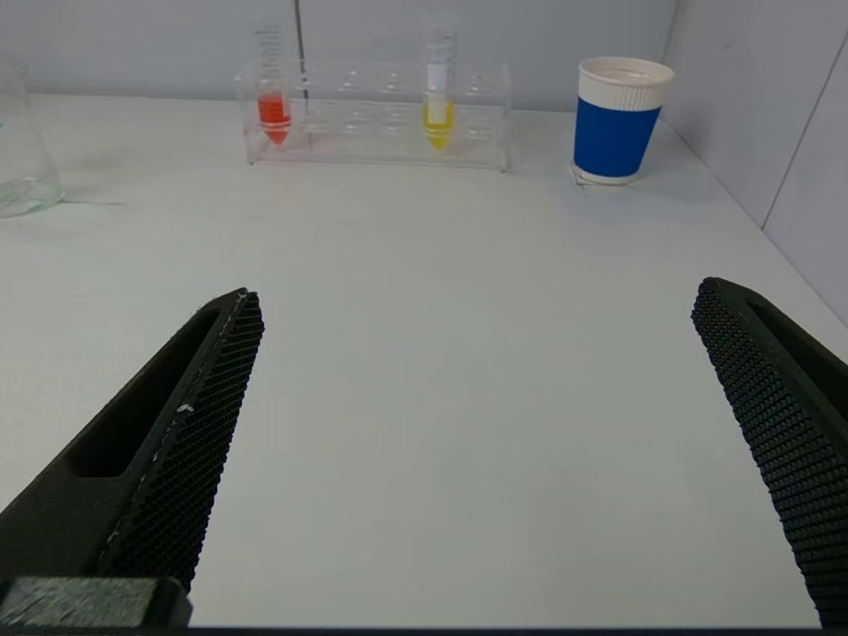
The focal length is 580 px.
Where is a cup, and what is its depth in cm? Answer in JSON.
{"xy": [624, 82], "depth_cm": 44.5}
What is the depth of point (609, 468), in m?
0.267
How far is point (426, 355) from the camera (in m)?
0.325
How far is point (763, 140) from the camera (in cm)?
45.4
